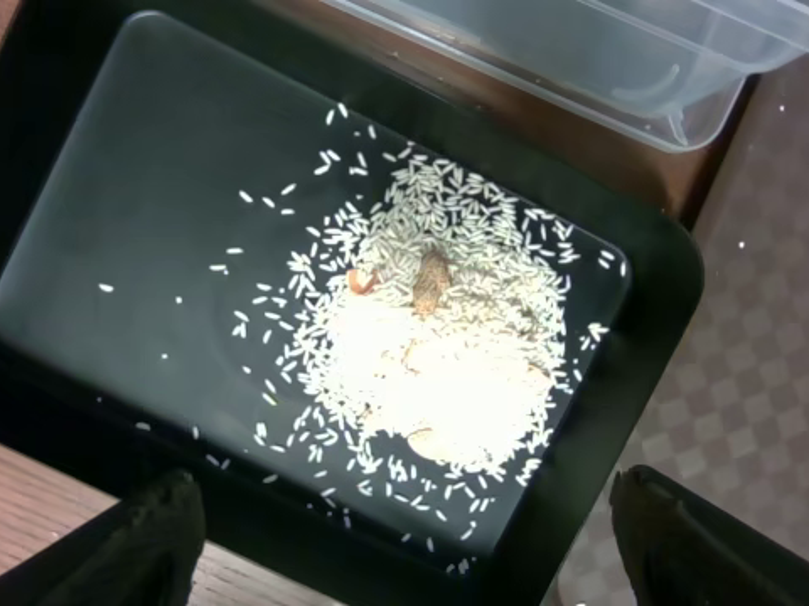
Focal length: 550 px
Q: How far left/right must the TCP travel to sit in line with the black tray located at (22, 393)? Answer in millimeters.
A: 163 mm left
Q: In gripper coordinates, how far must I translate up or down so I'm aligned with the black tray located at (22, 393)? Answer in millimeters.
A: 65 mm down
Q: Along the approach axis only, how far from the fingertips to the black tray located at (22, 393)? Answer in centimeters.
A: 12.1 cm
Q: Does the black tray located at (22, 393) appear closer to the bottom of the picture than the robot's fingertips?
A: no
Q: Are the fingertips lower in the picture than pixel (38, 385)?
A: yes
